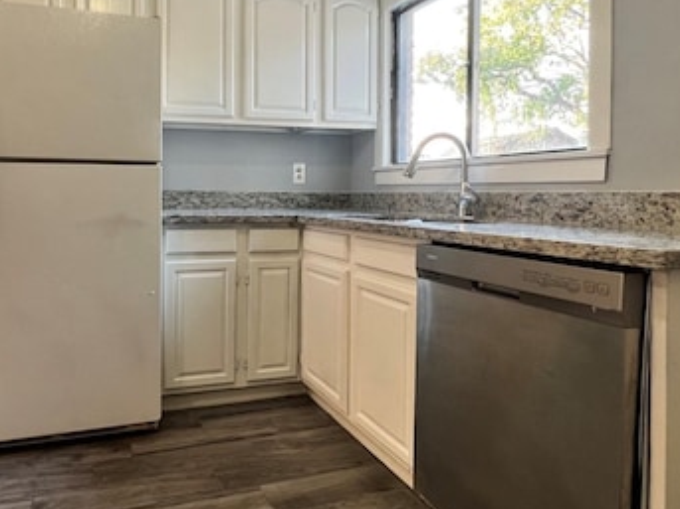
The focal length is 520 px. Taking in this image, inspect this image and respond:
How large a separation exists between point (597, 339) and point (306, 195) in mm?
2144

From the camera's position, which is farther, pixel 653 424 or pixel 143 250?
pixel 143 250

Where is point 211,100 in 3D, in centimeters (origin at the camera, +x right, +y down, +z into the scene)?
(-68, -80, 253)

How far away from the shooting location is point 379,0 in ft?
9.62

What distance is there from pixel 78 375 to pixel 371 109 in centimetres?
204

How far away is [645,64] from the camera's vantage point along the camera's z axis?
174 centimetres

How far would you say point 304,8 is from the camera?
273cm

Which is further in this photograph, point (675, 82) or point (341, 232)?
point (341, 232)

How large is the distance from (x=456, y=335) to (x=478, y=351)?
0.27 ft

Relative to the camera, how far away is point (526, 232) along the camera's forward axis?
4.88 ft

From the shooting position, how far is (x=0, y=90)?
5.29 feet

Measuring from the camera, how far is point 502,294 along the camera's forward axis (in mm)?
1383

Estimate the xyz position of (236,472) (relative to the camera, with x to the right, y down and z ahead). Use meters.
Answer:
(-0.38, 0.76, 1.87)

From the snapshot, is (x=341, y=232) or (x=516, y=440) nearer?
(x=516, y=440)

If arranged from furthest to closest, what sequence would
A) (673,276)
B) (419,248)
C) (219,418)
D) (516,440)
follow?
(219,418) → (419,248) → (516,440) → (673,276)

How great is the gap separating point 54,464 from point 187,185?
4.99 feet

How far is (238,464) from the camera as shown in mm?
1920

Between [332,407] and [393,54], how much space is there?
1.92m

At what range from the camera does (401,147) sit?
116 inches

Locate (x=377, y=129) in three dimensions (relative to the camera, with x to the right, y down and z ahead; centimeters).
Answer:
(18, -72, 297)

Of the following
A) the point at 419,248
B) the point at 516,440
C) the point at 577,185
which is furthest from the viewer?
the point at 577,185

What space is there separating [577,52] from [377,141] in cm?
117

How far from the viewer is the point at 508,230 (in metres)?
1.58
